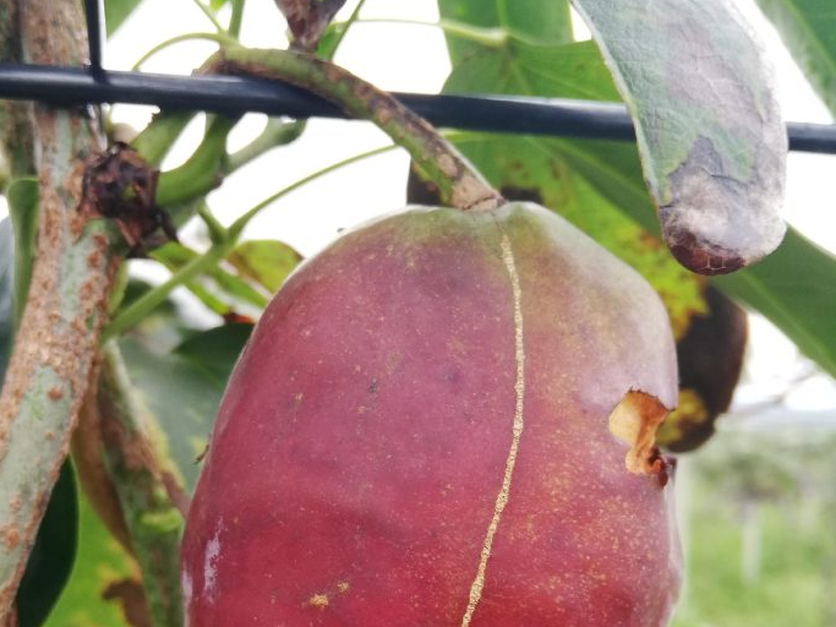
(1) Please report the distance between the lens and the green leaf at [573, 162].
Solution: 31.1 cm or so.
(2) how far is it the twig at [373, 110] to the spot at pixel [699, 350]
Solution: Around 11.7 cm, point to point.
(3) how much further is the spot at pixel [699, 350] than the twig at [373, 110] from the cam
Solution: Close to 9.3 cm.
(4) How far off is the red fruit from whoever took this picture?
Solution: Depth: 23.1 cm.
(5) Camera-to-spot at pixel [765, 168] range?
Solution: Its depth is about 21.9 cm.
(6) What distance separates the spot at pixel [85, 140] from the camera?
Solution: Approximately 25.6 cm.
